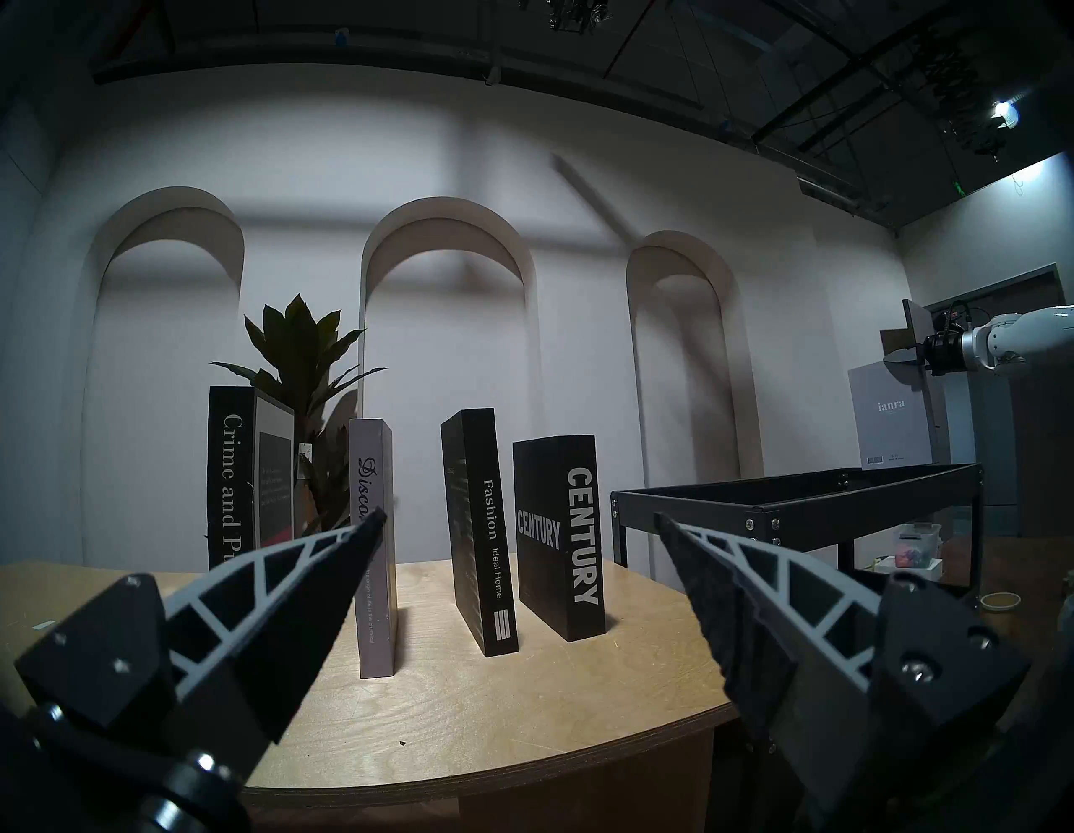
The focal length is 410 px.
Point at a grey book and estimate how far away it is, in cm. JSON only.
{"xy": [367, 435], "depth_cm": 37.1}
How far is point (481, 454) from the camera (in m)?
0.41
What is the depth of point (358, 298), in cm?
167.0
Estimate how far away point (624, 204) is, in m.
2.15
